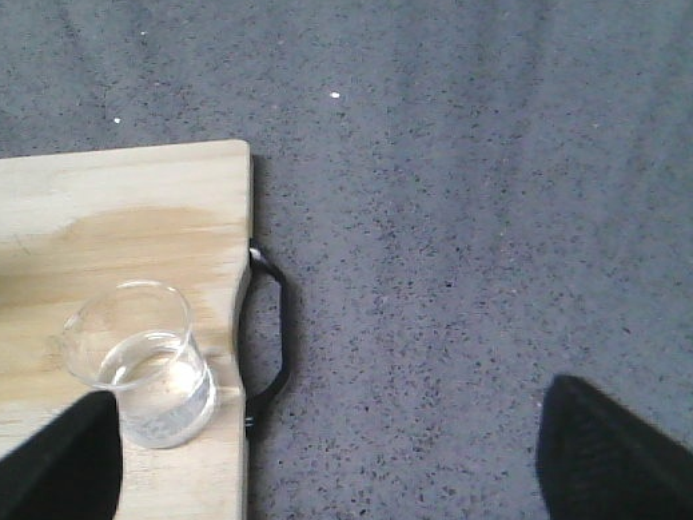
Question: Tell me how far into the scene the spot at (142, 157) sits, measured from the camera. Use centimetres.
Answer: Roughly 39.8 centimetres from the viewpoint.

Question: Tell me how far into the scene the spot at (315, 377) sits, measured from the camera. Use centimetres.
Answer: Roughly 31.5 centimetres from the viewpoint.

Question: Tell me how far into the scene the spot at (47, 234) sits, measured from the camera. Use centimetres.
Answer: Roughly 36.1 centimetres from the viewpoint.

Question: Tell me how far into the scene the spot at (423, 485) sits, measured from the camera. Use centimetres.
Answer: Roughly 28.0 centimetres from the viewpoint.

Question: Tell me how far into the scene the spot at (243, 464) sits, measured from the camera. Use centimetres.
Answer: Roughly 27.4 centimetres from the viewpoint.

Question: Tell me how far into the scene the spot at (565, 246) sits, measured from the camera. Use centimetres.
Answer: Roughly 36.1 centimetres from the viewpoint.

